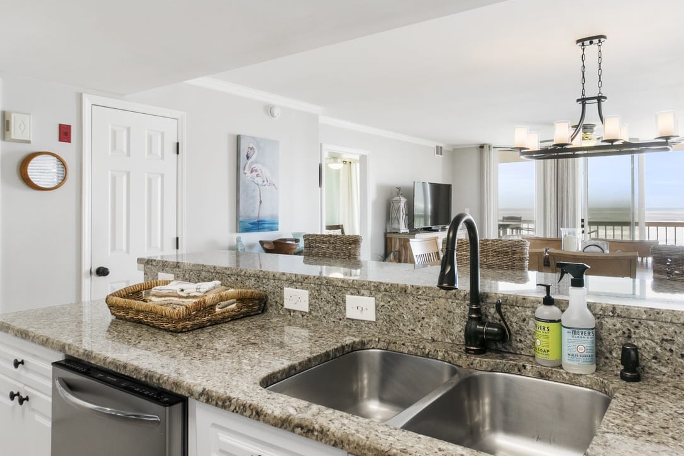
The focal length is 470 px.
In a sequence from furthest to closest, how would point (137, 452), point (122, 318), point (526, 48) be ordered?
point (526, 48)
point (122, 318)
point (137, 452)

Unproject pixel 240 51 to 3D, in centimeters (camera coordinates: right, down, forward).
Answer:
(-52, -94, 256)

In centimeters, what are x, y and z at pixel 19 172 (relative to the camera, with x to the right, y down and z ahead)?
(-194, -34, 314)

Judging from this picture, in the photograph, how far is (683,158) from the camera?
7.09 metres

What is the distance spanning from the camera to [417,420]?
1049mm

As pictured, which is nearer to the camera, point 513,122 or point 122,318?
point 122,318

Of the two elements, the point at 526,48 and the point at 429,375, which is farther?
the point at 526,48

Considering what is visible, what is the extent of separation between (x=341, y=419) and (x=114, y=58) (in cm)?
251

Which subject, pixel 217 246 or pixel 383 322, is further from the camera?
pixel 217 246

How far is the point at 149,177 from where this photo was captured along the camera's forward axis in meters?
3.78

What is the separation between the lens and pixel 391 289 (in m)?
1.50

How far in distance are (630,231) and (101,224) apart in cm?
767

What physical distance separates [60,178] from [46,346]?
200 centimetres

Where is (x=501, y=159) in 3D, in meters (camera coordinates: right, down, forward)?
(3.22, -1.37, 9.07)

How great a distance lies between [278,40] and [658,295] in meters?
2.00

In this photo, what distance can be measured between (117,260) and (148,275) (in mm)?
1239

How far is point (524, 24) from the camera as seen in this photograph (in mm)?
2793

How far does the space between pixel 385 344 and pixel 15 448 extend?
1.36 m

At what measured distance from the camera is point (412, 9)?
75.5 inches

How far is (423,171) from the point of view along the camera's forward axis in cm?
789

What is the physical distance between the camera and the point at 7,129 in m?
3.08

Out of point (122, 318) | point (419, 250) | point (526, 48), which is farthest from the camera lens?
point (419, 250)

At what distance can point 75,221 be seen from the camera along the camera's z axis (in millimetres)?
3405
